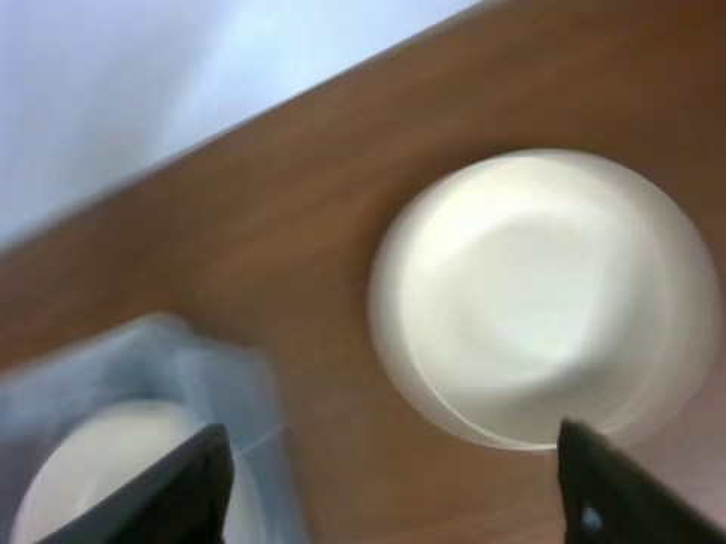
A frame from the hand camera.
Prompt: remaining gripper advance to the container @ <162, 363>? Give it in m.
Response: Estimated 0.291 metres.

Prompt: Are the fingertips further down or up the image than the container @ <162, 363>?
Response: In the image, the fingertips appear further down.

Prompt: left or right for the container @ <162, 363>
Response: Left, I think.

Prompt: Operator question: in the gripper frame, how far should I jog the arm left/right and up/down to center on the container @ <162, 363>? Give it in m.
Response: You'd move 0.200 metres left and 0.187 metres down.

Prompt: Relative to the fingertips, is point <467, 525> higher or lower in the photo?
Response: In the photo, point <467, 525> appears lower than the fingertips.

